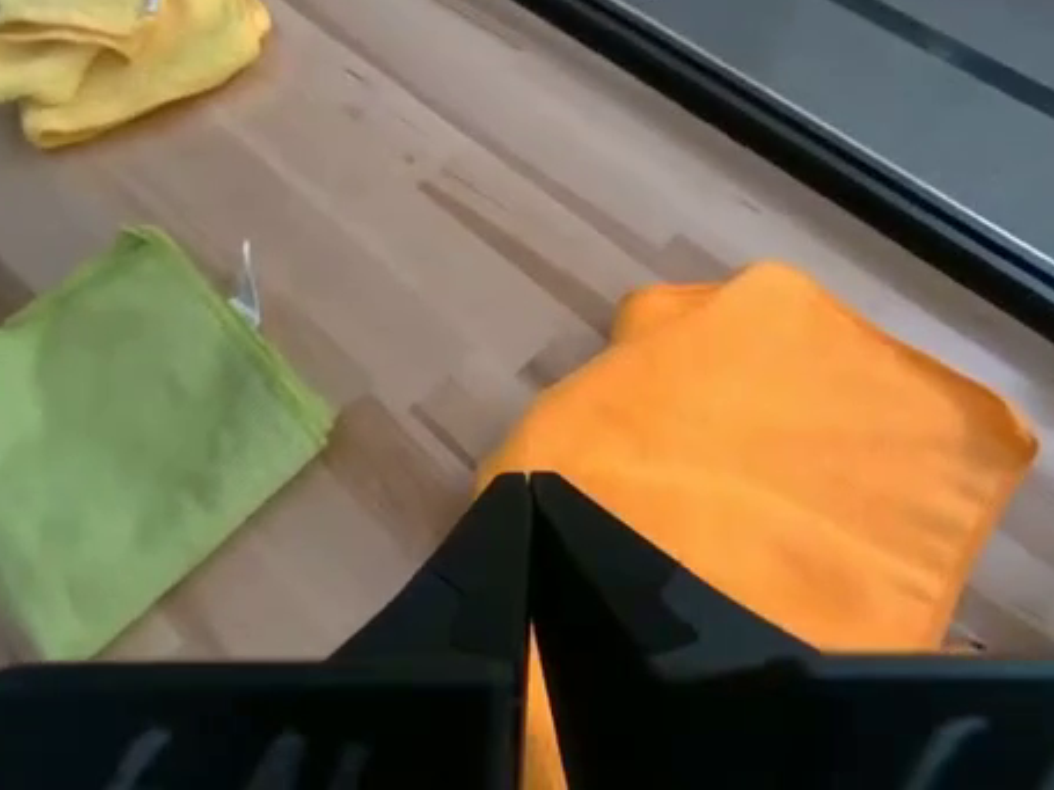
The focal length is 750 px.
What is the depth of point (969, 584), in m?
0.302
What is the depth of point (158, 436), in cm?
34.1
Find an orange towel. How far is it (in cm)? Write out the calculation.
Position in the image: (791, 450)
Edge pixels: (599, 357), (980, 544)
Apparent size = sqrt((980 - 599)^2 + (544 - 357)^2) = 424 px
Actual size: about 17.3 cm
Distance from the camera = focal length * actual size / apparent size = 750 * 17.3 / 424 = 30.6 cm
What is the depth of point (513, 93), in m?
0.428
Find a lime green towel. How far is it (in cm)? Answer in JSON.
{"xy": [107, 422], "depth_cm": 34.4}
